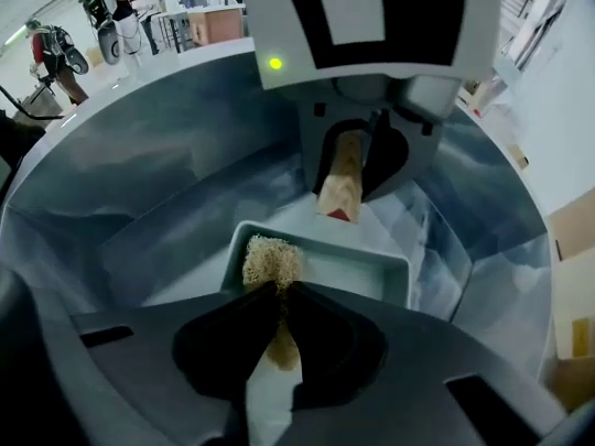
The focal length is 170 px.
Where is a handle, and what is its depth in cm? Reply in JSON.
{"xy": [342, 187], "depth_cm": 14.3}
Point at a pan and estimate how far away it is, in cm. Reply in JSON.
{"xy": [345, 278], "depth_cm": 15.3}
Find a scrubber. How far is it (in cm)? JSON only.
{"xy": [269, 260], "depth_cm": 12.3}
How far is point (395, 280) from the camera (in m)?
0.141
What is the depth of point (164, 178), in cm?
14.1
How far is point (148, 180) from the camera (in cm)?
12.7
